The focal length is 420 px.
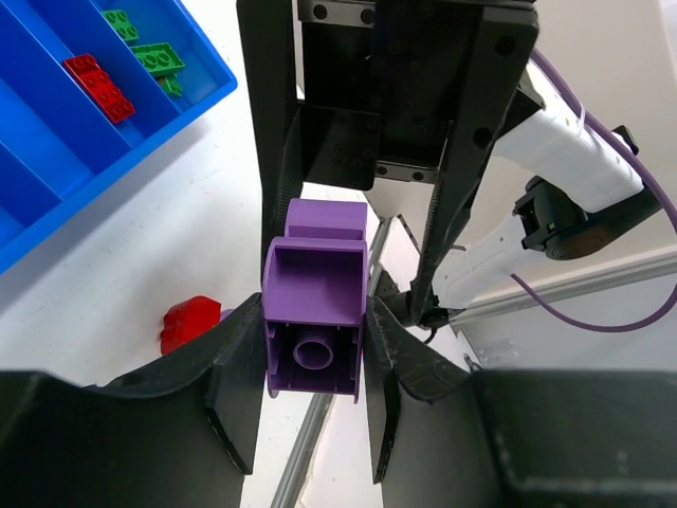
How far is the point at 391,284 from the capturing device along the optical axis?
822mm

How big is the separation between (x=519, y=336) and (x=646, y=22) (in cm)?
74.0

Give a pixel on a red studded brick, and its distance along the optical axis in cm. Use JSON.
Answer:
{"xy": [101, 87], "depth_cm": 38.4}

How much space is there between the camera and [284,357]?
151mm

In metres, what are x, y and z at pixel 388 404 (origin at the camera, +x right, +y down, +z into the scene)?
(0.011, 0.027, 0.076)

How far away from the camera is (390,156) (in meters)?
0.223

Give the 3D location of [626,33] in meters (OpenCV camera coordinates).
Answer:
(0.485, -0.367, 0.673)

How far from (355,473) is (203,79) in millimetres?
523

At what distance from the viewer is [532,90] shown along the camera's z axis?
0.291 meters

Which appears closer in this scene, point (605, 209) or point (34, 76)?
point (34, 76)

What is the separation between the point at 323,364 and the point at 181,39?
17.10 inches

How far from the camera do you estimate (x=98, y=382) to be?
32.6 cm

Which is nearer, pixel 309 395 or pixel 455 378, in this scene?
pixel 455 378

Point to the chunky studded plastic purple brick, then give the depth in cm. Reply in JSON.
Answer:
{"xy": [314, 318], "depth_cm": 12.9}

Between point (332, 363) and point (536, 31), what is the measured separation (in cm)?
13.8

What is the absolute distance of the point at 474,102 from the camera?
0.160 metres

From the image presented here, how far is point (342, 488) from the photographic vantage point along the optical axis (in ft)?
1.693

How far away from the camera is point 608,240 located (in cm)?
43.2
